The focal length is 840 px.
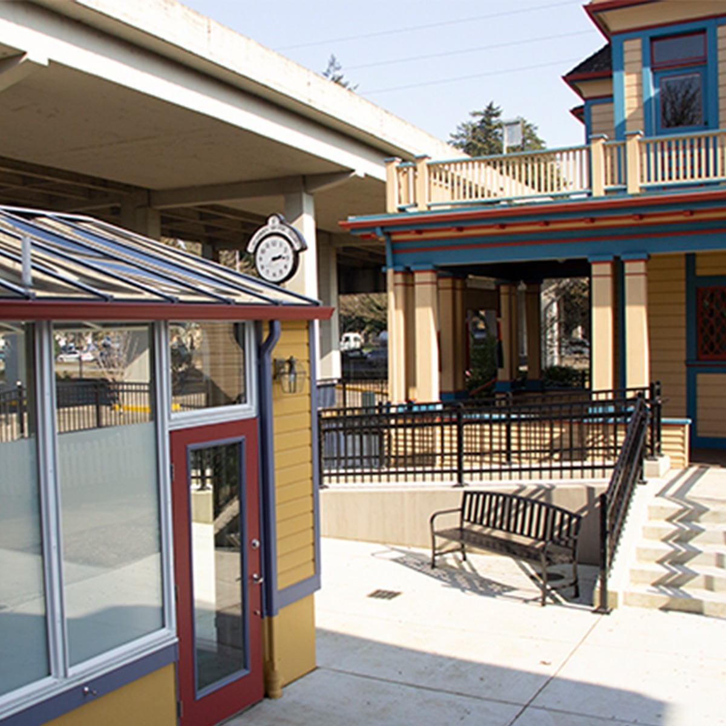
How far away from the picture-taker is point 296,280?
23547mm

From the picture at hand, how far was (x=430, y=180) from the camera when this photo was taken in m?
15.4

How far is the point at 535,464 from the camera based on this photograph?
1304 centimetres

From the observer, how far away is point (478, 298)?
23.2 metres

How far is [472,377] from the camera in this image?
21.2 metres

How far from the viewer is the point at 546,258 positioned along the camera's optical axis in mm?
14633

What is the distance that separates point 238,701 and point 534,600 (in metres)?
3.89

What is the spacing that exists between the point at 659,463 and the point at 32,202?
2297 centimetres

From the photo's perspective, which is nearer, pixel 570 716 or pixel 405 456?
pixel 570 716

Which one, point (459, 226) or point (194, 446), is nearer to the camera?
point (194, 446)

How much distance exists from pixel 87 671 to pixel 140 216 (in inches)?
827

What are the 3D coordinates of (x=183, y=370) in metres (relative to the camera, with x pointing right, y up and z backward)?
(-1.29, -0.05, -6.04)

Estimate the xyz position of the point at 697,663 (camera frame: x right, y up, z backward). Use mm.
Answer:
(2833, -2551, -7121)

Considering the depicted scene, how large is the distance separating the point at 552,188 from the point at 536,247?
1.78 m

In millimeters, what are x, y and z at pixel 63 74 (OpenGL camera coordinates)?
(-5018, 4846, -14094)

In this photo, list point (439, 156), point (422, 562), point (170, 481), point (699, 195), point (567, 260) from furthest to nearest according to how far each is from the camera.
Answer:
point (439, 156) > point (567, 260) > point (699, 195) > point (422, 562) > point (170, 481)

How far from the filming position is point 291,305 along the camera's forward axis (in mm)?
6871

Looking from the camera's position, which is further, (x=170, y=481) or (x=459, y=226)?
(x=459, y=226)

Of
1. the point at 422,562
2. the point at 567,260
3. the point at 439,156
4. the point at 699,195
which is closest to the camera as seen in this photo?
the point at 422,562

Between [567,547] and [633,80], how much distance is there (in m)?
9.78

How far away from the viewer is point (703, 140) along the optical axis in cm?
1344

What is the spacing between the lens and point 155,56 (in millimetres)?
15352

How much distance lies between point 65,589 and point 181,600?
3.32 feet
